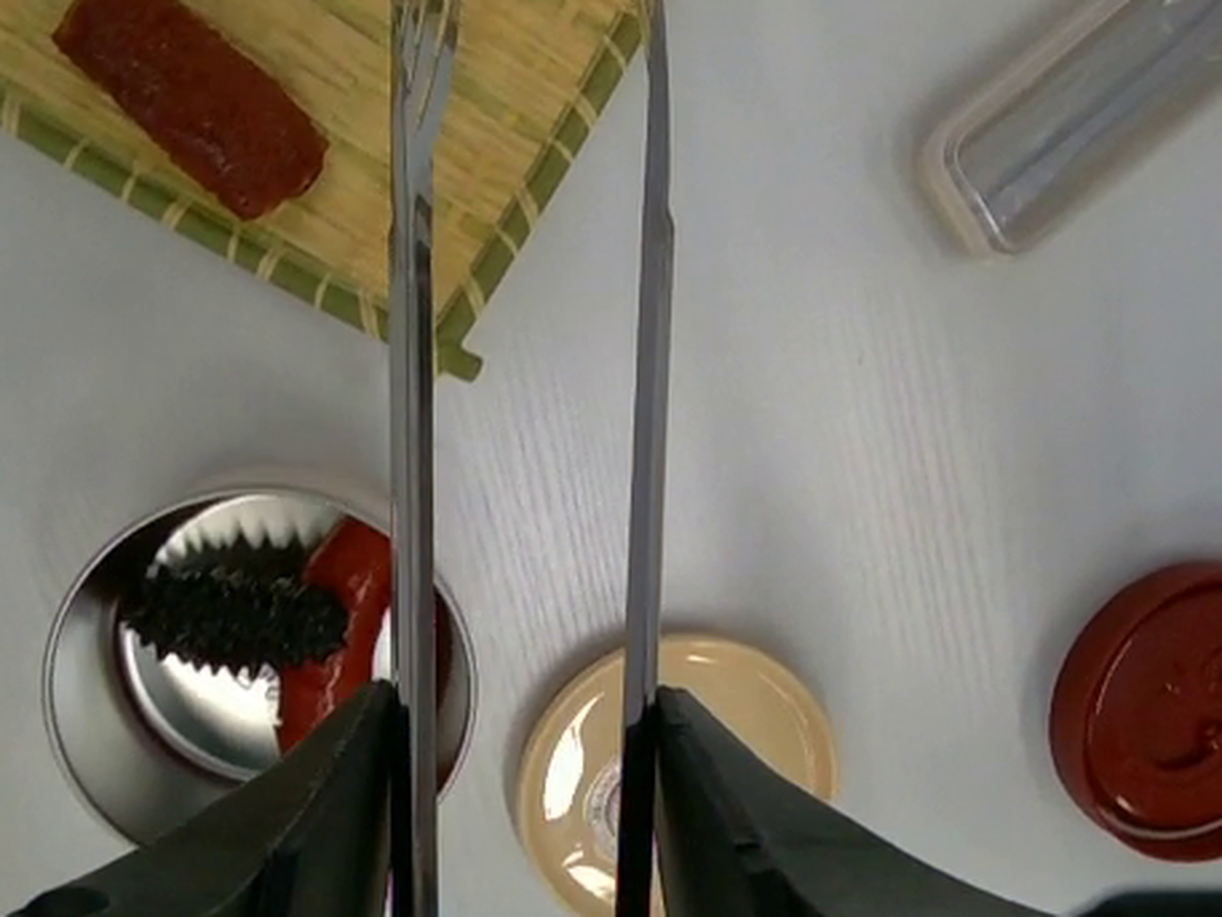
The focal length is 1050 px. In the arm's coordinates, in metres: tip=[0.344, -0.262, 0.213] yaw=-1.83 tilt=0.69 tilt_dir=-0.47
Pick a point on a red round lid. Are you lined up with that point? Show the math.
Red round lid: at (1201, 704)
Going straight down, the gripper lands at: (441, 540)
Gap right in the image: about 0.293 m
Gap up in the image: about -0.071 m
Image right, in the arm's axes = (cos(yaw), sin(yaw)) = (cos(-1.83), sin(-1.83)) = (-0.256, -0.967)
Image up, in the arm's axes = (-sin(yaw), cos(yaw)) = (0.967, -0.256)
Move = gap right * image right + gap up * image up = 0.293 * (-0.256, -0.967) + (-0.071) * (0.967, -0.256) = (-0.144, -0.265) m
Goal = tip + move = (0.344, -0.262) + (-0.144, -0.265) = (0.200, -0.527) m
Distance to move = sqrt((-0.144)^2 + (-0.265)^2) = 0.302 m
Lined up (within 0.02 m)? 0.302 >= 0.02, so no
